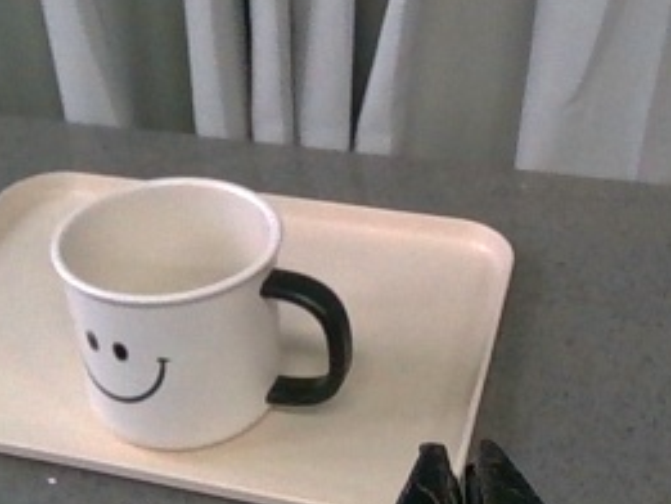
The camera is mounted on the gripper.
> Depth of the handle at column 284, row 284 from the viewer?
41.1 centimeters.
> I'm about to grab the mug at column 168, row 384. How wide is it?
9.1 centimeters.
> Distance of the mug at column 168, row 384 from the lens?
41.1 centimeters.
